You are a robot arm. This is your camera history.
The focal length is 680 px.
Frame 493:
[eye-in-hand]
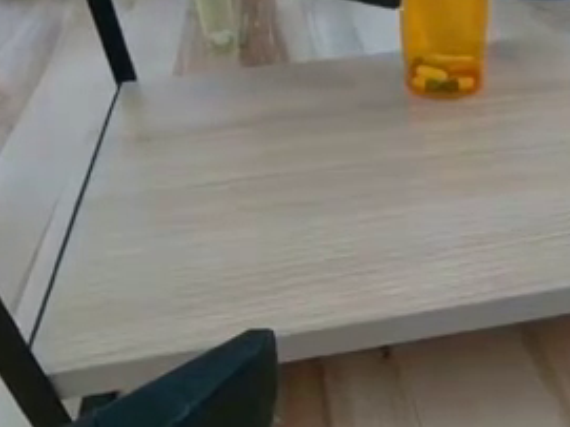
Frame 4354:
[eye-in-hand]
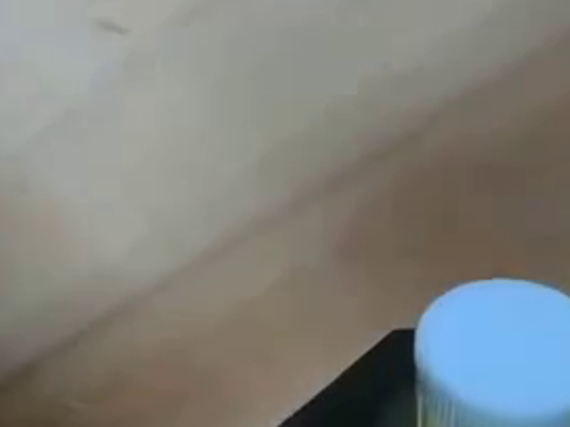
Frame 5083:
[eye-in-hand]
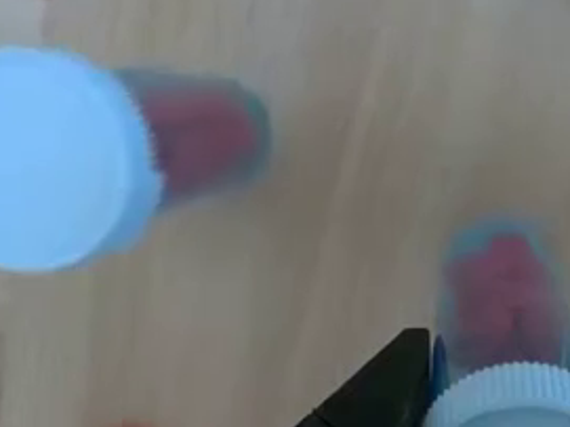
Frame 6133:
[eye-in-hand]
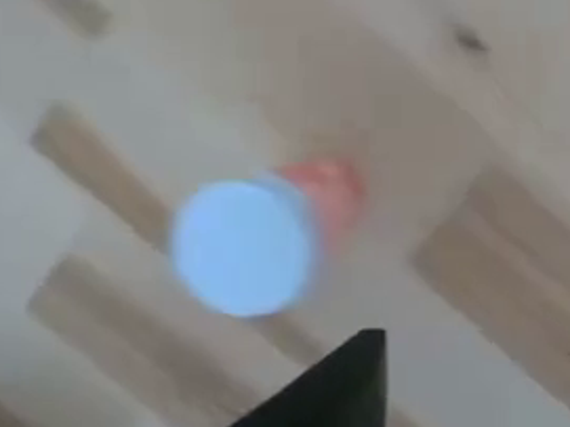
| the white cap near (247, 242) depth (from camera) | 129 mm |
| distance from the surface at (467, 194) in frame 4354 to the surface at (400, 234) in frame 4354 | 14 mm |
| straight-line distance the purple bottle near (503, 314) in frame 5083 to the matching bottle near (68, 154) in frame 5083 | 61 mm |
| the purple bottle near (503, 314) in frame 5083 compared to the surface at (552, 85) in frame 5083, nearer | the purple bottle near (503, 314) in frame 5083 |
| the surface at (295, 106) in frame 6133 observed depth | 190 mm |
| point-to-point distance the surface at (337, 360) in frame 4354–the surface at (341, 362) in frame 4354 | 1 mm |
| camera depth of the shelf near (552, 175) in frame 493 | 273 mm |
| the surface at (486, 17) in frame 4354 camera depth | 93 mm |
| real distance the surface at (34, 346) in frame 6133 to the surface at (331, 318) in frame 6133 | 94 mm |
